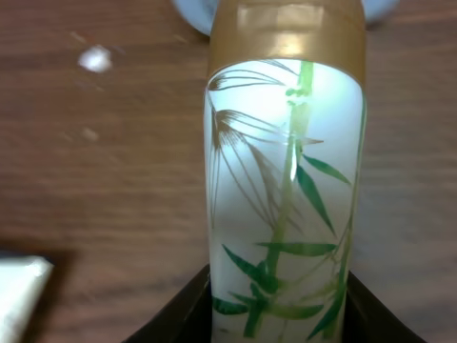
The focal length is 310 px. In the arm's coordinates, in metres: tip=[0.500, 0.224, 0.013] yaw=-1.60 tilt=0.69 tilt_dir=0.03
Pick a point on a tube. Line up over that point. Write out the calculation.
Tube: pixel (285, 110)
Where the gripper would land: (274, 283)
Gap right in the picture ≈ 0.004 m
Gap up in the picture ≈ 0.039 m
Picture right, in the arm's axes = (cos(yaw), sin(yaw)) = (cos(-1.60), sin(-1.60)) = (-0.029, -1.000)
Picture up, in the arm's axes = (-sin(yaw), cos(yaw)) = (1.000, -0.029)
Move = gap right × picture right + gap up × picture up = 0.004 × (-0.029, -1.000) + 0.039 × (1.000, -0.029) = (0.039, -0.005) m
New position = tip + move = (0.500, 0.224) + (0.039, -0.005) = (0.539, 0.219) m
Distance to move = √(0.039² + (-0.005)²) = 0.039 m
Lined up before the move (within 0.02 m)? 0.039 ≥ 0.02, so no
